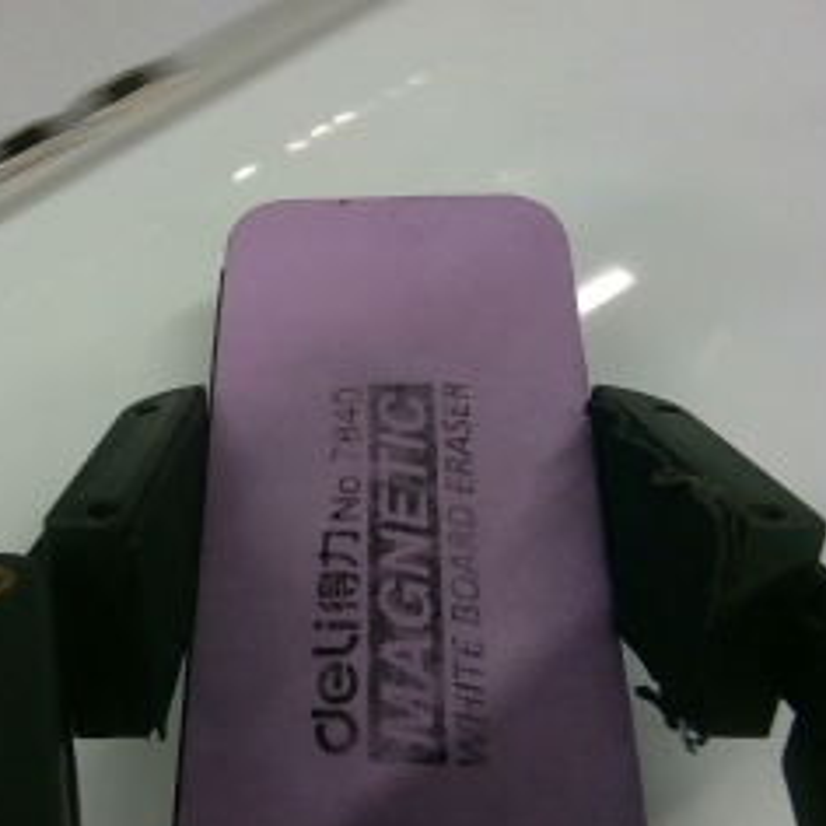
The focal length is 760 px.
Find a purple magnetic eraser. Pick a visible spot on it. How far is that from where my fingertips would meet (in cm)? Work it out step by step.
Where the fingertips would meet: at (390, 471), depth ≈ 11.4 cm
Purple magnetic eraser: at (411, 701), depth ≈ 7.7 cm
Ahead = object depth - fingertip depth = 7.7 - 11.4 = -3.7 cm
Right of the fingertips ≈ -0.1 cm
Down from the fingertips ≈ 2.1 cm
Total distance = √(ahead² + right² + down²) = √((-3.7)² + (-0.1)² + 2.1²) = 4.3 cm
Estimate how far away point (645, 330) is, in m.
0.135
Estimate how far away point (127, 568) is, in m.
0.068
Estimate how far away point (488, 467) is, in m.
0.088
